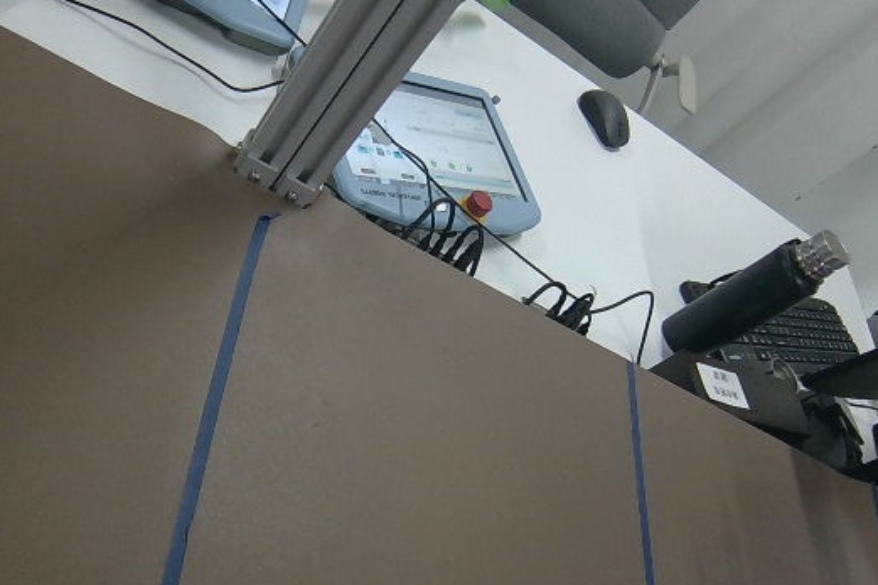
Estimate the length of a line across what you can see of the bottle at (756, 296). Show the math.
Actual size ≈ 6.5 cm
Opposite edges: (741, 271), (769, 317)
Apparent size = √((769 − 741)² + (317 − 271)²) = 54 px
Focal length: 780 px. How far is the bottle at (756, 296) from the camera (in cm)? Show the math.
Distance from the camera = focal length × actual size / apparent size = 780 × 6.5 / 54 = 93.9 cm
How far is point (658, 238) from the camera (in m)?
1.17
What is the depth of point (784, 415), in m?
0.98
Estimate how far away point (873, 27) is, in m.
2.07
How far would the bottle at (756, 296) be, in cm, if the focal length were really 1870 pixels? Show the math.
Distance from the camera = focal length × actual size / apparent size = 1870 × 6.5 / 54 = 225.1 cm
